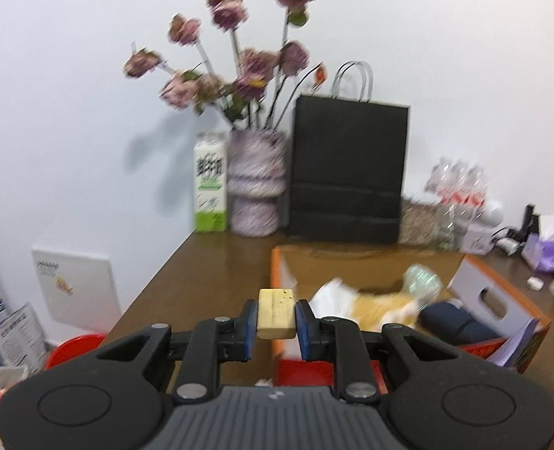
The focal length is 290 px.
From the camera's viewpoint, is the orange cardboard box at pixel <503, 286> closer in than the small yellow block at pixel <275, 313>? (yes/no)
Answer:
No
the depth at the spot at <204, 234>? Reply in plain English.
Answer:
Maybe 66.5 cm.
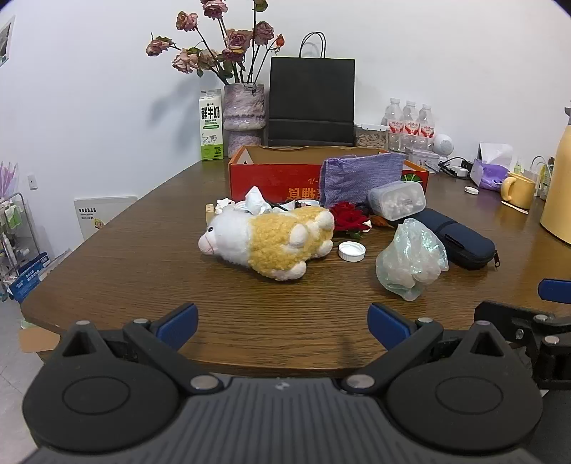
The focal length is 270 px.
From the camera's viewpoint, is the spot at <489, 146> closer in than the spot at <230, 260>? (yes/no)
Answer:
No
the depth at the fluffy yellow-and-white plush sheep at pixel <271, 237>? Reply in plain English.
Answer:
Maybe 22.4 cm.
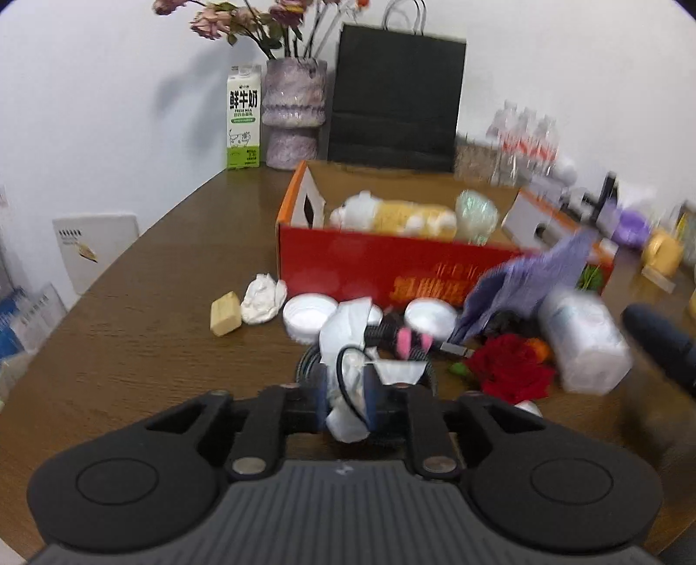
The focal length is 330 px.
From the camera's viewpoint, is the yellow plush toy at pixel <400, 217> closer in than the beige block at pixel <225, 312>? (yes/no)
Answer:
No
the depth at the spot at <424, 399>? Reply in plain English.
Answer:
Maybe 9.3 cm.
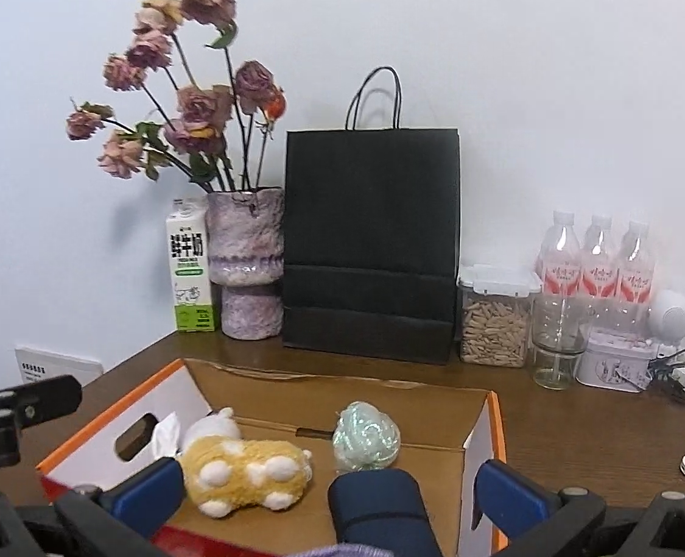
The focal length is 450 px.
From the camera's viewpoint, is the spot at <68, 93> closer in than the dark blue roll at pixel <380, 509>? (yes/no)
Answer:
No
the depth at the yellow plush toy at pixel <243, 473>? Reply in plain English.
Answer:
Maybe 31.9 cm.
